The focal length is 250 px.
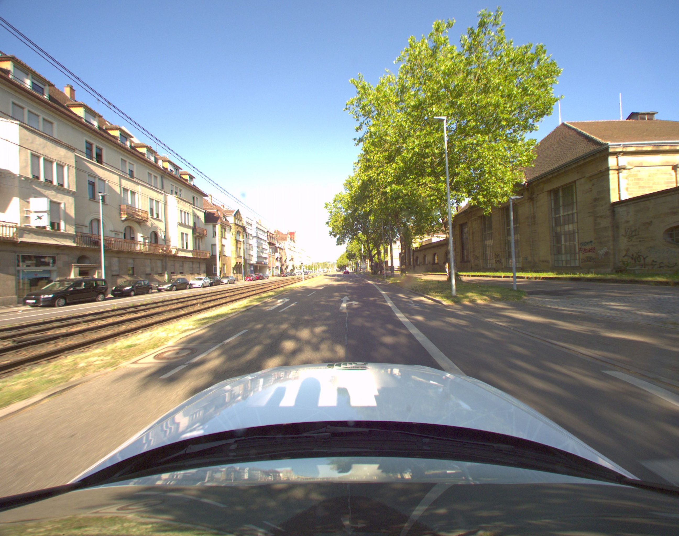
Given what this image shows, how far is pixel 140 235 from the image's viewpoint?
29.9m

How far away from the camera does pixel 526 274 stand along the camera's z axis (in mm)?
20308

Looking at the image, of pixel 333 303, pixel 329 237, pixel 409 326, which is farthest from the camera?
pixel 329 237

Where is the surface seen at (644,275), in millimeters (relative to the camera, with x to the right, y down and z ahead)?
(15221, 443, 12895)

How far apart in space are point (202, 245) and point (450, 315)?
147 feet

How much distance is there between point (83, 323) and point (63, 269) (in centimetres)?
1919

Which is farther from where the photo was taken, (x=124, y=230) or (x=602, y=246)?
(x=124, y=230)

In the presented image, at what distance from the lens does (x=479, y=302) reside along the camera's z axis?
35.6ft

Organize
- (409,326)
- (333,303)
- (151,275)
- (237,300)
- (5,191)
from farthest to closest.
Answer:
1. (151,275)
2. (5,191)
3. (237,300)
4. (333,303)
5. (409,326)

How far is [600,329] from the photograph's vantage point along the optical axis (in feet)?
19.3

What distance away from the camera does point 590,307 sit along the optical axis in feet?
26.7

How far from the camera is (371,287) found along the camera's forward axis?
22628 millimetres

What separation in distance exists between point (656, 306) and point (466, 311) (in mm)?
5127

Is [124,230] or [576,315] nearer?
[576,315]

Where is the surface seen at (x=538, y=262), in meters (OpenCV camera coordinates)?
(16.86, -0.34, 22.00)

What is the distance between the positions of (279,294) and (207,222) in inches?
1638

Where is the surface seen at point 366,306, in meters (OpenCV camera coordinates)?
(0.97, 1.73, 10.99)

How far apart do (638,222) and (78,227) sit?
41698 mm

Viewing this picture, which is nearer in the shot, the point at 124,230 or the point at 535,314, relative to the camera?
the point at 535,314

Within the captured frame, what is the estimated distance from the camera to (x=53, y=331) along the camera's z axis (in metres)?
7.85

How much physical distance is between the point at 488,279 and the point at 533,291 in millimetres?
9872

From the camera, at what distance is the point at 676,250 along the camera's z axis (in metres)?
13.2

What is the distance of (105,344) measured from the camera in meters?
6.27
